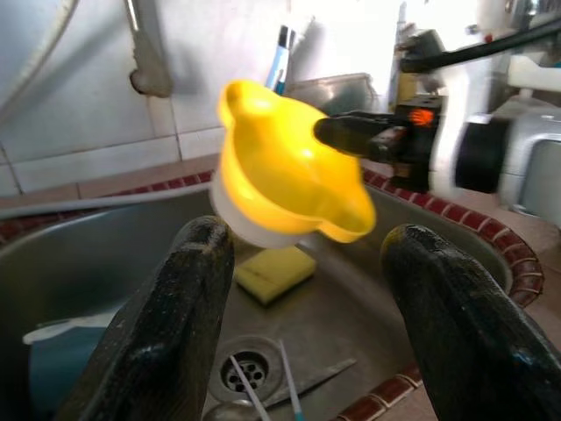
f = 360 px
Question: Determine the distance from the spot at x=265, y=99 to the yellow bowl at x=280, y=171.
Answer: 5.8 centimeters

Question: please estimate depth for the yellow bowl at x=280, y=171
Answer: 28.0 centimeters

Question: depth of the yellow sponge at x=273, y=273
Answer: 47.6 centimeters

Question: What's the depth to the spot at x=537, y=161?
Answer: 16.4 centimeters

